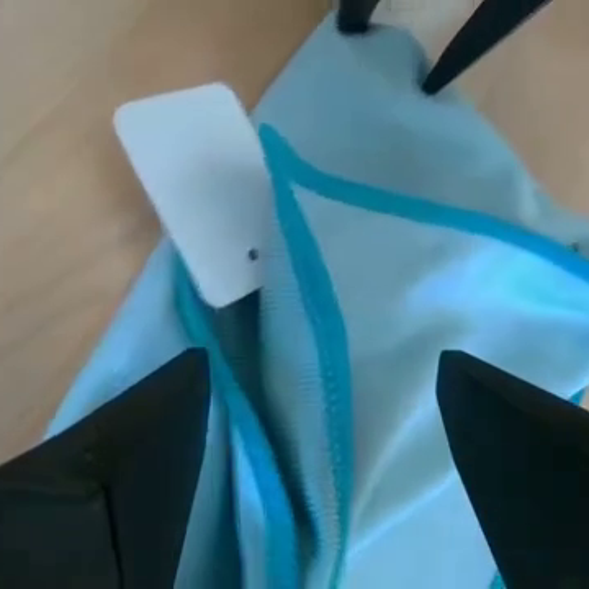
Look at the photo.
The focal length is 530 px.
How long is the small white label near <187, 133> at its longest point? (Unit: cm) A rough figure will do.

5 centimeters.

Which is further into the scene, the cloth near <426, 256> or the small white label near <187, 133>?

The cloth.

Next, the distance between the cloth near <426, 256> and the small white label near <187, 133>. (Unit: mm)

76 millimeters.

